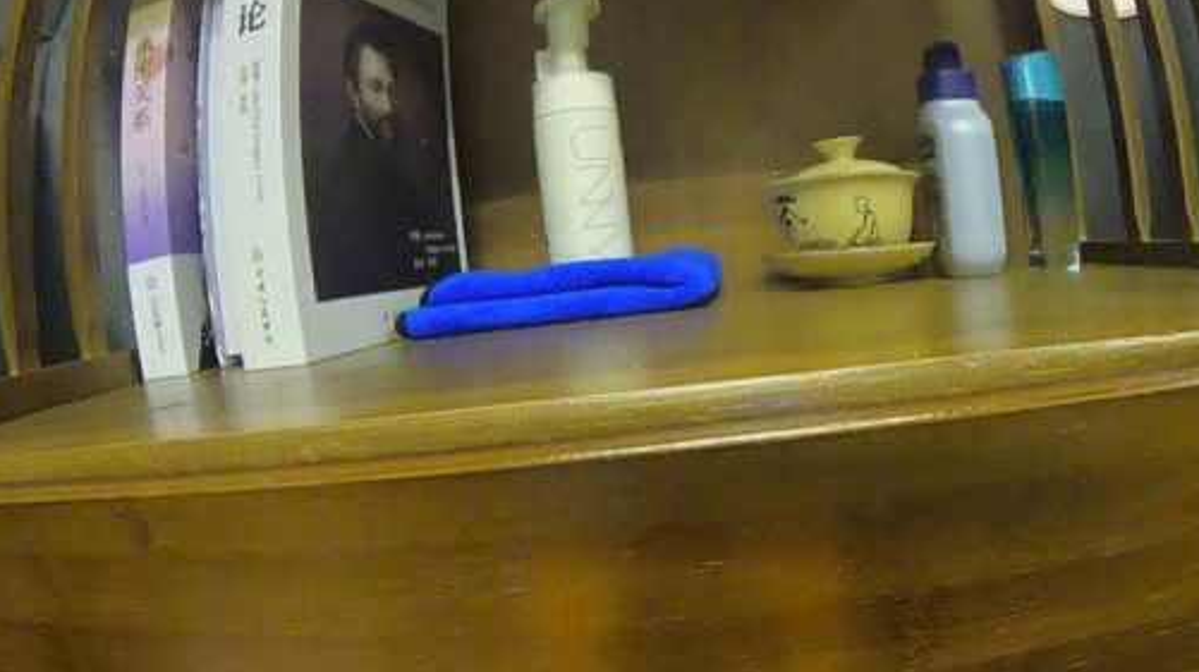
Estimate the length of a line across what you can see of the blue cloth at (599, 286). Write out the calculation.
Physical span ≈ 13.7 cm
Endpoints: (412, 308), (721, 272)
Span in the image = √((721 - 412)² + (308 - 272)²) = 311 px
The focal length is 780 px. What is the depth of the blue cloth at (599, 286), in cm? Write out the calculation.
Depth = focal length · physical span / span in the image = 780 · 13.7 / 311 = 34.4 cm
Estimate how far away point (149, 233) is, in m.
0.287
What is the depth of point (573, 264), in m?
0.329
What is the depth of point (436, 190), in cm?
38.5
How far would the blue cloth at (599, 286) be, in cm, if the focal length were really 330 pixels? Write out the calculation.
Depth = focal length · physical span / span in the image = 330 · 13.7 / 311 = 14.5 cm
